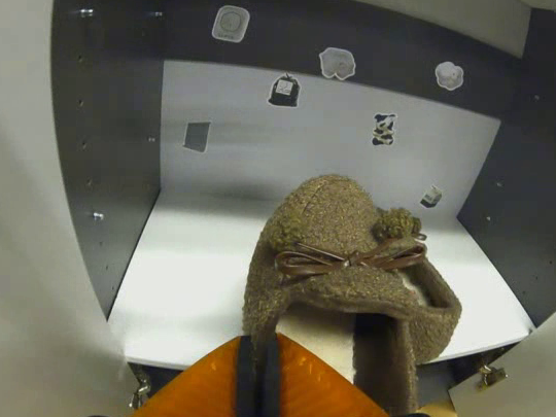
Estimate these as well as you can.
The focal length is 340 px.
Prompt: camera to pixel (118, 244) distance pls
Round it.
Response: The depth is 11 inches.

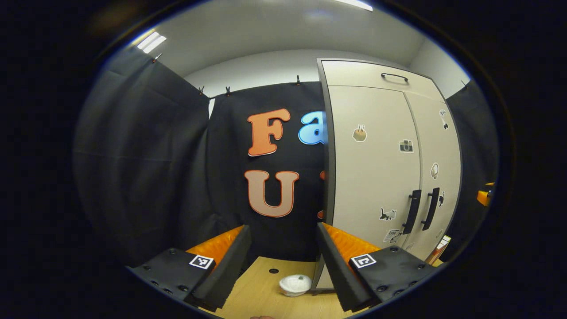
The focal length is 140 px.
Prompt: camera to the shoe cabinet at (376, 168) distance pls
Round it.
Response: The depth is 13 inches.

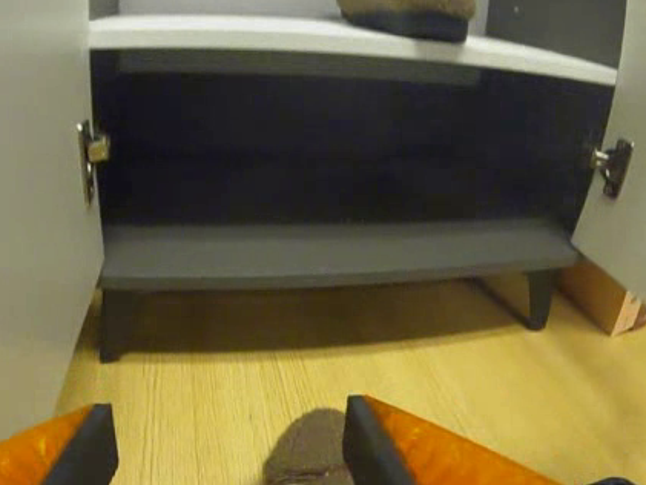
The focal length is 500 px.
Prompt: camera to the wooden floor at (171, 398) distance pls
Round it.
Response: The depth is 16 inches.

